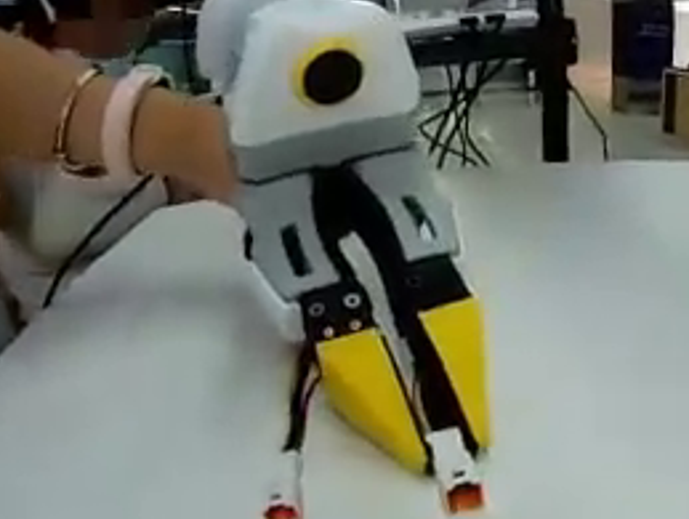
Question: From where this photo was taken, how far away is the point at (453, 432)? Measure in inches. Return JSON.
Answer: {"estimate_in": 6.5}

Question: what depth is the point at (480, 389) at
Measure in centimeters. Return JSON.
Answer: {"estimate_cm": 17.2}

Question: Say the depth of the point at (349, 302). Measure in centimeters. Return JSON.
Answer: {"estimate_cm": 19.2}

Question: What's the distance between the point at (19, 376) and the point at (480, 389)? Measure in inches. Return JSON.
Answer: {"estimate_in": 9.4}

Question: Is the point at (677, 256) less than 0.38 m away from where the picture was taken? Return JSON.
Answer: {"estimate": true}

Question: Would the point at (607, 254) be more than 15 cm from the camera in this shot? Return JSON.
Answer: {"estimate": true}

